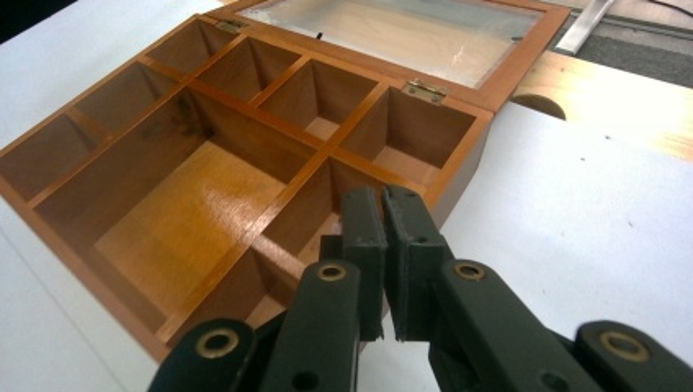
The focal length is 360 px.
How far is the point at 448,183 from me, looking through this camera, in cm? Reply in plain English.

The point at 448,183 sits about 17.6 centimetres away.

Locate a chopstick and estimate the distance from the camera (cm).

I can't spot any chopstick.

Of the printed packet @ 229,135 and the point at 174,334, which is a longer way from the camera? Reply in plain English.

I can't see the printed packet here.

